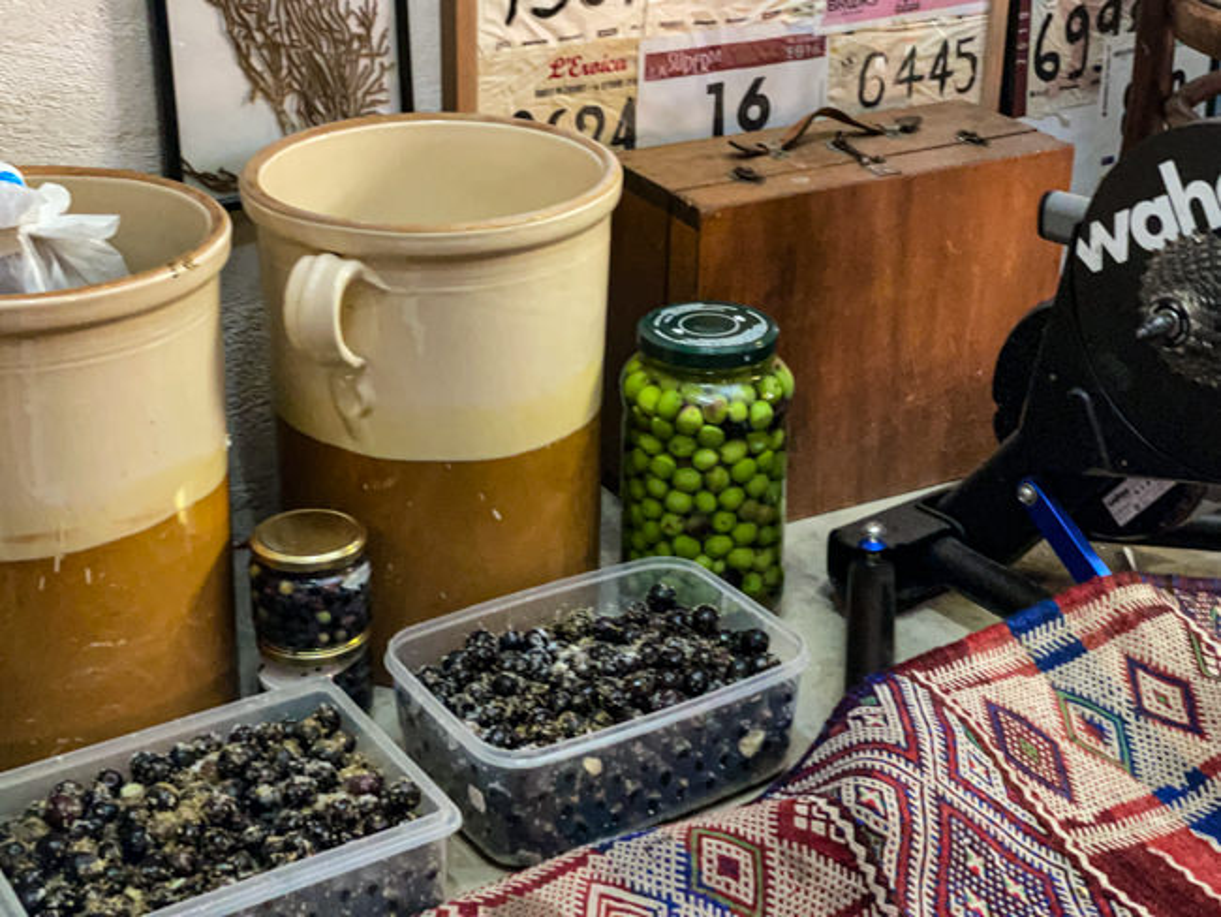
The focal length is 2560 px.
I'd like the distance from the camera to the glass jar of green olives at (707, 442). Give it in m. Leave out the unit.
2.13
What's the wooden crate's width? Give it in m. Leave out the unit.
0.40
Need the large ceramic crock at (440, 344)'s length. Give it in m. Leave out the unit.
0.39
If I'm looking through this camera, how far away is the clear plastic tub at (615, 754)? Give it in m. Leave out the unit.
1.93
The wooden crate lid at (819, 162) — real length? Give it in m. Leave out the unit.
0.39
